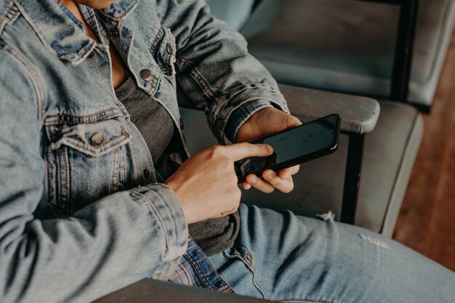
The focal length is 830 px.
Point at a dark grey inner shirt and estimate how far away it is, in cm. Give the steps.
Location: (158, 145)
Edge pixels: (124, 81), (224, 248)
Apparent size = sqrt((224 - 124)**2 + (248 - 81)**2) = 195 px
Actual size ~ 27.0 cm
Depth = focal length * actual size / apparent size = 830 * 27.0 / 195 = 114.9 cm
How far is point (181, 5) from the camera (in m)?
1.279
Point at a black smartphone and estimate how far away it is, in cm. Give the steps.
Location: (296, 145)
Edge pixels: (237, 174), (340, 124)
Apparent size = sqrt((340 - 237)**2 + (174 - 124)**2) = 114 px
Actual size ~ 15.7 cm
Depth = focal length * actual size / apparent size = 830 * 15.7 / 114 = 114.3 cm
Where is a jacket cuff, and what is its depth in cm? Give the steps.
Location: (239, 101)
Edge pixels: (209, 123), (277, 87)
Apparent size = sqrt((277 - 209)**2 + (123 - 87)**2) = 77 px
Actual size ~ 11.6 cm
Depth = focal length * actual size / apparent size = 830 * 11.6 / 77 = 125.0 cm
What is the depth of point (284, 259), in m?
1.212
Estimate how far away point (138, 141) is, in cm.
109.3
